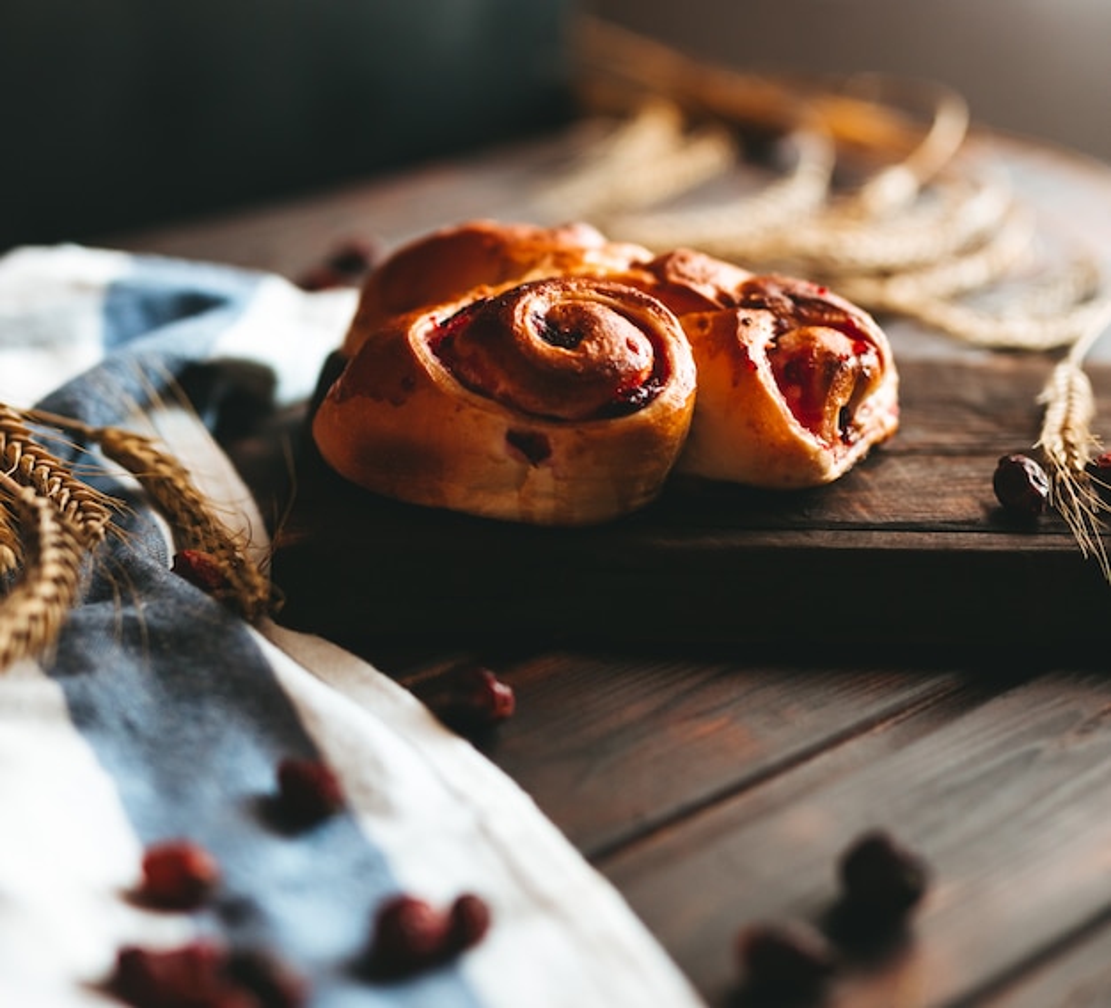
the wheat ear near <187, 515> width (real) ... 11 millimetres
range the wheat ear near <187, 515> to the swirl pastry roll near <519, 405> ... 85 millimetres
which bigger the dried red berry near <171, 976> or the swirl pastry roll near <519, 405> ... the swirl pastry roll
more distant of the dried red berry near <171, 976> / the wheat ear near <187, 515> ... the wheat ear
